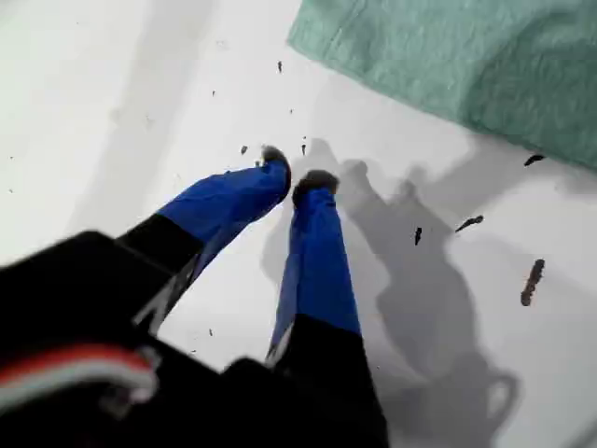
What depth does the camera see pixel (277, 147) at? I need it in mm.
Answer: approx. 182 millimetres
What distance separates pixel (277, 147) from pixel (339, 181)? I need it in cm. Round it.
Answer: approx. 3 centimetres
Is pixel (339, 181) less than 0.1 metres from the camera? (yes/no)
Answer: no
